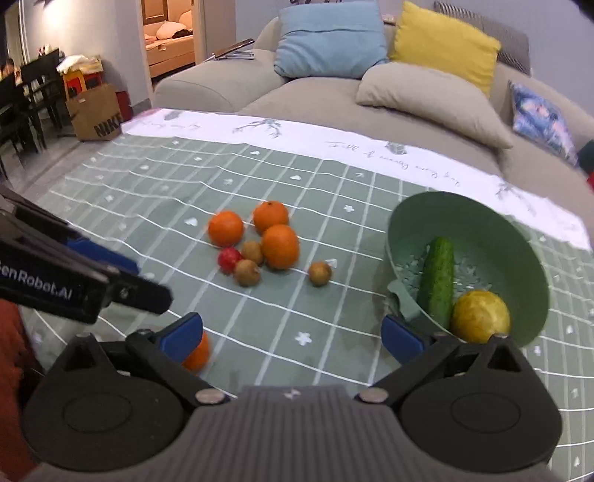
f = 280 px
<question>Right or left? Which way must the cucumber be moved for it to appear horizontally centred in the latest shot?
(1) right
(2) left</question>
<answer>(2) left</answer>
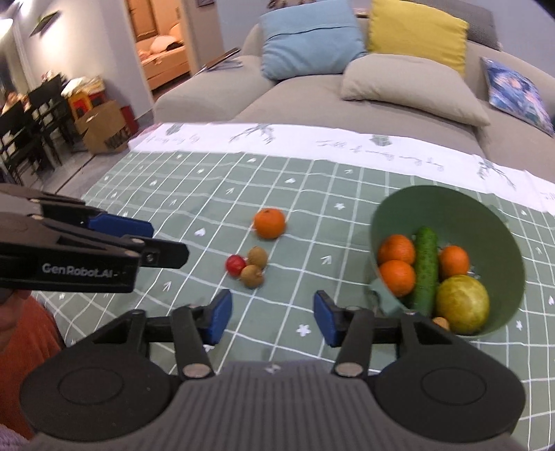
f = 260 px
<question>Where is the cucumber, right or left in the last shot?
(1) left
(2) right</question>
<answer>(2) right</answer>
